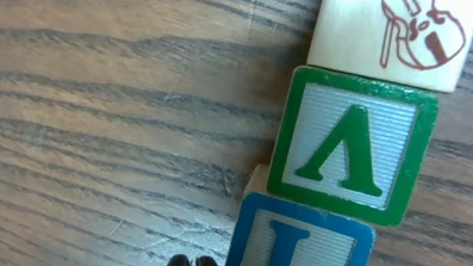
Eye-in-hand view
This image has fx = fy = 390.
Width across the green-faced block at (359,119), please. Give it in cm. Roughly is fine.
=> 3
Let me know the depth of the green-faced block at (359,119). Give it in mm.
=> 81
